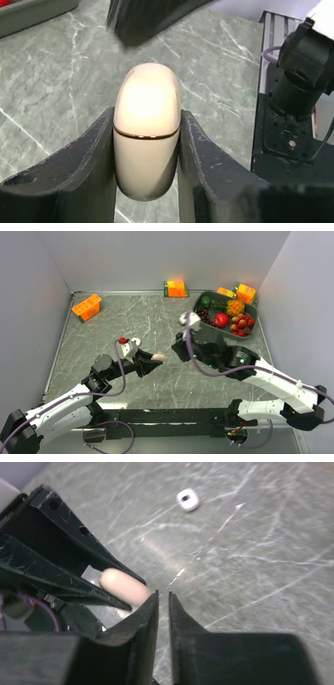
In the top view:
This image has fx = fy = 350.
the charging case located at (147,143) longest dimension: 4.9 centimetres
the charging case located at (147,143) width: 2.1 centimetres
the charging case located at (147,143) depth estimate: 10.6 centimetres
